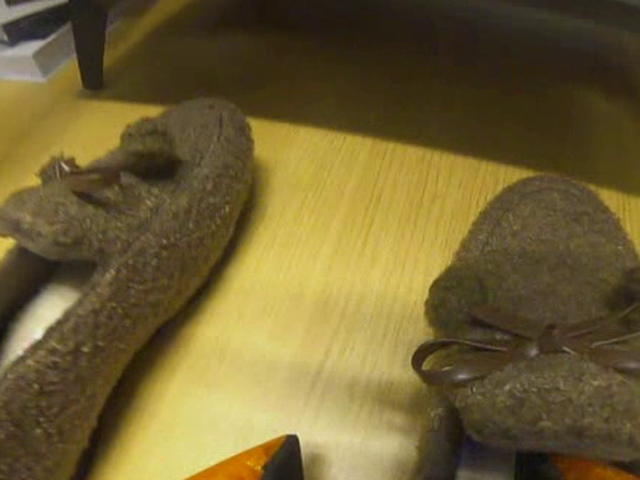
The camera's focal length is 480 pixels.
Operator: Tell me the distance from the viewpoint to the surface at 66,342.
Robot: ~13.7 cm
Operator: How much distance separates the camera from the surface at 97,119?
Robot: ~30.2 cm
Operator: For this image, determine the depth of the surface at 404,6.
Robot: ~36.9 cm
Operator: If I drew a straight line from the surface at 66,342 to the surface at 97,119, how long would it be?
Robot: ~22.6 cm
